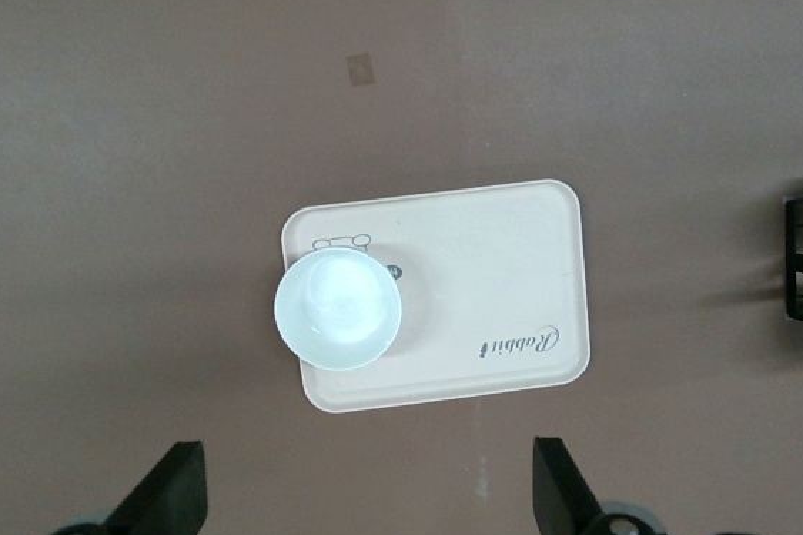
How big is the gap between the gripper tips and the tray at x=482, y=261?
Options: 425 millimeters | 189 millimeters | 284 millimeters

425 millimeters

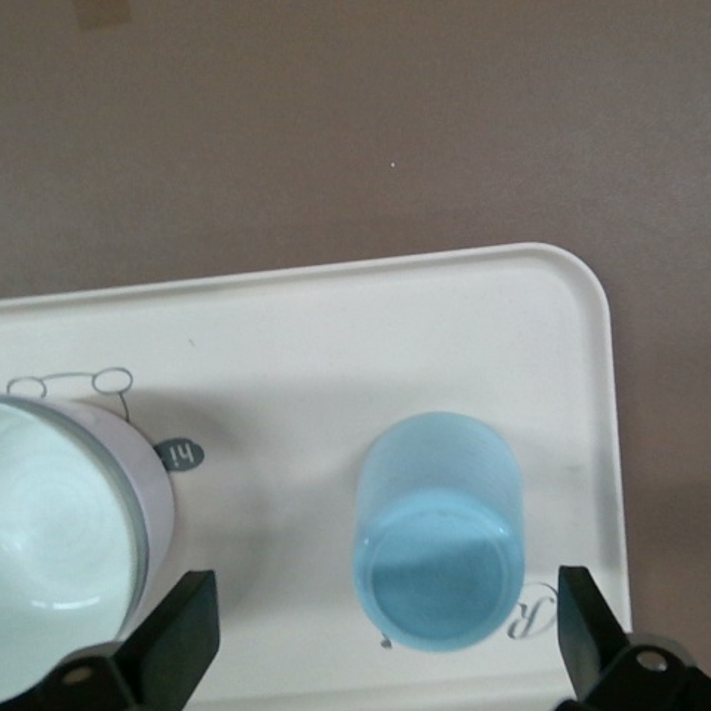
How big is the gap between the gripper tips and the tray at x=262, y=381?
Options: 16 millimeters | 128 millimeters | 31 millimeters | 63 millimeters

128 millimeters

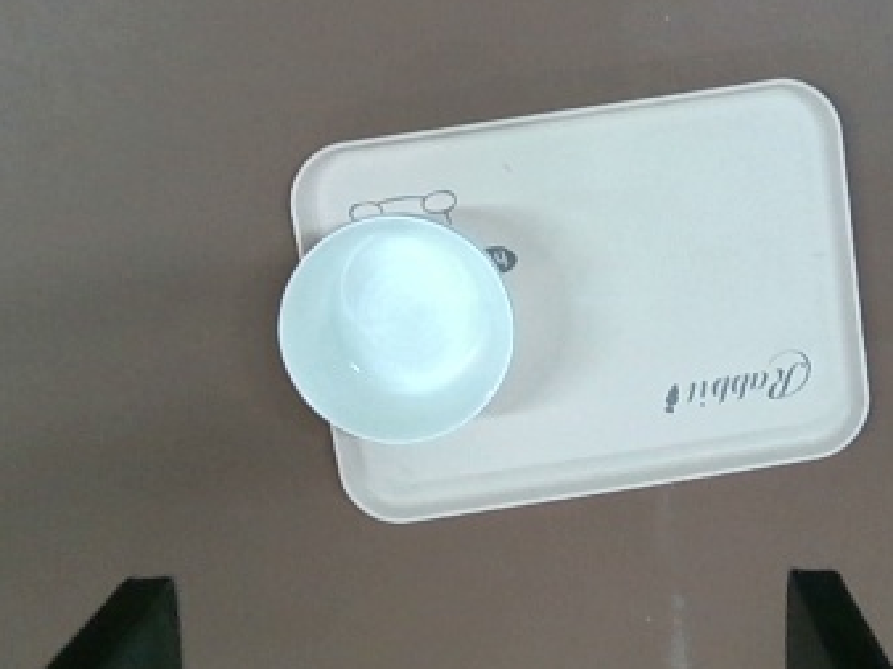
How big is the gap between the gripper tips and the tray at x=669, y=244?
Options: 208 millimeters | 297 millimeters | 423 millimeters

423 millimeters

